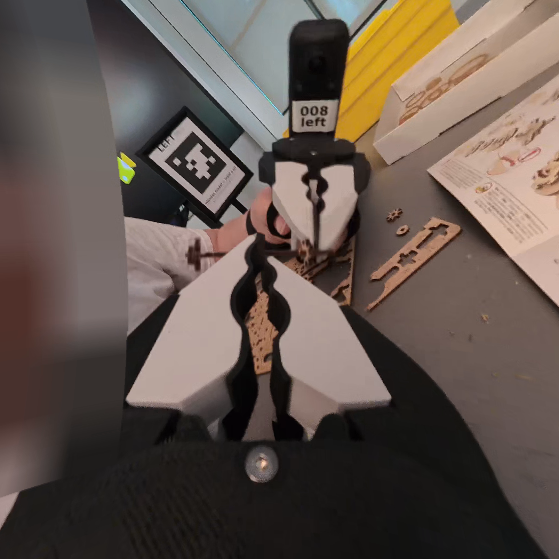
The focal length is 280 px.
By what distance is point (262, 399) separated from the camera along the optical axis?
9.49 inches

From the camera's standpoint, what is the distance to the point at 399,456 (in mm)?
54

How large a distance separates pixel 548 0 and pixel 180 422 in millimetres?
505

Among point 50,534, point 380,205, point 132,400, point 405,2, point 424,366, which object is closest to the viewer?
point 50,534

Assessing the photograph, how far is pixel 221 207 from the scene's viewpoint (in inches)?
37.04

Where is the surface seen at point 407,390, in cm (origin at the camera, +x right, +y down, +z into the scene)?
(3.0, 2.6, 6.9)

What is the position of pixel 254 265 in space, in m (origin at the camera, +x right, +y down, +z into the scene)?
(-0.011, -0.007, 0.124)

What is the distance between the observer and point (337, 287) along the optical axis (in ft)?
0.833

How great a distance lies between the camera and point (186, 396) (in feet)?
0.214

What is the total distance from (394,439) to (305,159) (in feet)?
0.706

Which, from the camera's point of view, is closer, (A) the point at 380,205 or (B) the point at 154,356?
(B) the point at 154,356

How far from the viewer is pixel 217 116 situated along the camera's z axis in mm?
1349

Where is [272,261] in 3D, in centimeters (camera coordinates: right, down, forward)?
(-0.3, -0.8, 12.0)

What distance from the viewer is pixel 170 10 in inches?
86.45

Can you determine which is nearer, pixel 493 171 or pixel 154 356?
pixel 154 356

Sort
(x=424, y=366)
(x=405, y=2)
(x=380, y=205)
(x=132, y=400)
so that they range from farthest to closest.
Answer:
(x=405, y=2)
(x=380, y=205)
(x=424, y=366)
(x=132, y=400)

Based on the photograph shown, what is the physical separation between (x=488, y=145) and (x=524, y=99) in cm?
6.1

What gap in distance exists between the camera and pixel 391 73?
1.388 ft

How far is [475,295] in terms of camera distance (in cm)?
16.1

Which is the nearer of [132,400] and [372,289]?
[132,400]

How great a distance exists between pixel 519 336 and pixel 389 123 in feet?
1.116

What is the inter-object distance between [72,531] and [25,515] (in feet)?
0.041

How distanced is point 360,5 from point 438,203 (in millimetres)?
2838
